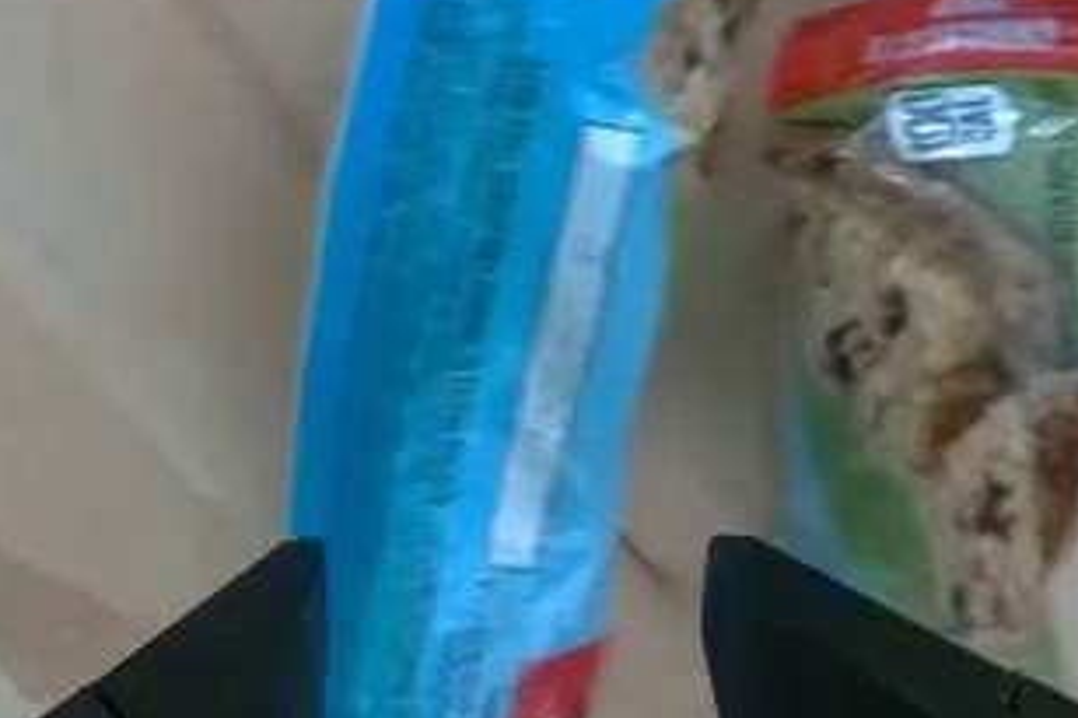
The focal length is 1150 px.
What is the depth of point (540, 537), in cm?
10.7
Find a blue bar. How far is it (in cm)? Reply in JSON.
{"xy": [498, 411], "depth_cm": 10.3}
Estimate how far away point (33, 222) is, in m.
0.135
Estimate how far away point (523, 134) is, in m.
0.096
